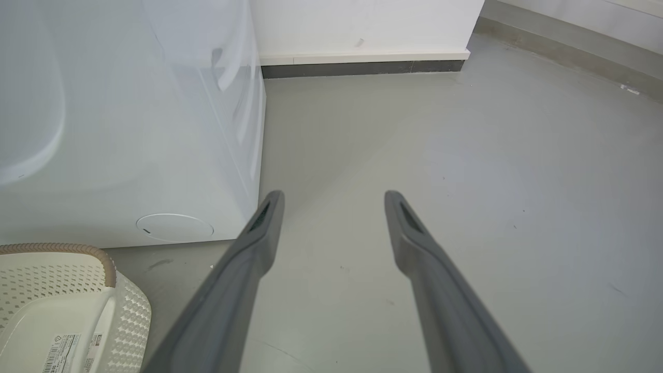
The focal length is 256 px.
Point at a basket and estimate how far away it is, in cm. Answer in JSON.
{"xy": [67, 248], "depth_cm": 32.8}
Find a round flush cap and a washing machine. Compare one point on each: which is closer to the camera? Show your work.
Round flush cap: pixel (174, 226), depth ≈ 41.6 cm
Washing machine: pixel (155, 129), depth ≈ 25.6 cm
Depths: 25.6 < 41.6
Closer: washing machine
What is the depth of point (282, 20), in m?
0.730
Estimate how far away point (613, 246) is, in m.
0.509
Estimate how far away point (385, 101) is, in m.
0.794
